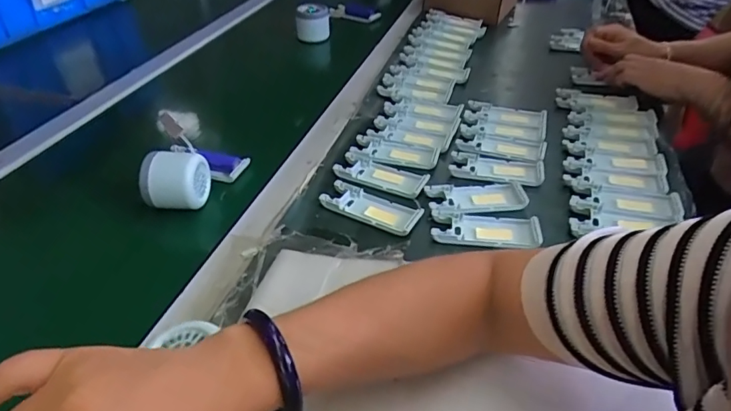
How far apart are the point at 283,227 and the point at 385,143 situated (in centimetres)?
19.1

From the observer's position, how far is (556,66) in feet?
2.595

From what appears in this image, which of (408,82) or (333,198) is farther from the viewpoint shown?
(408,82)

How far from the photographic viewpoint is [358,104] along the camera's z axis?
699 millimetres

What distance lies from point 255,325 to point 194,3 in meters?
1.338

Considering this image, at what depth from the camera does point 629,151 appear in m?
0.603

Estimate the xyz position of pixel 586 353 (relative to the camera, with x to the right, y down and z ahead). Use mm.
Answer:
(126, 85, 288)

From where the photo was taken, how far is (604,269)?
28.7 centimetres

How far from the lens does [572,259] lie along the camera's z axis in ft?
1.002

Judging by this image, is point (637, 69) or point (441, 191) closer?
point (441, 191)

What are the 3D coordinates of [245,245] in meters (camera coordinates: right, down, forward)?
(-0.114, 0.038, 0.476)

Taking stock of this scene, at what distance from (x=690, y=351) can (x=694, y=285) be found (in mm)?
33

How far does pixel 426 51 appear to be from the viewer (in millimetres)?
836

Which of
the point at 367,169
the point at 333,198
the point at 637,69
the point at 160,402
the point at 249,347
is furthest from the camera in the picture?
the point at 637,69

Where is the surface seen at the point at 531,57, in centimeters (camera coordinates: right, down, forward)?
(27.9, -24.9, 84.4)

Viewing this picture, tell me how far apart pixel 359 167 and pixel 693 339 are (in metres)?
0.395

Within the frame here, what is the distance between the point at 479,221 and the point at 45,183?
877mm

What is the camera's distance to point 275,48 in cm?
99.4

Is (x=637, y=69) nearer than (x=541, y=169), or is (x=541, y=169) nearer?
(x=541, y=169)

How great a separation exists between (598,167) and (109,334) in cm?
105.2

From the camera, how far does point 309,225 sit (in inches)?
20.17

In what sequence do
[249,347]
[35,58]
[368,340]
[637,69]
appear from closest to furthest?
[249,347] < [368,340] < [637,69] < [35,58]

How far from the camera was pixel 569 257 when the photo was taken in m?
0.308
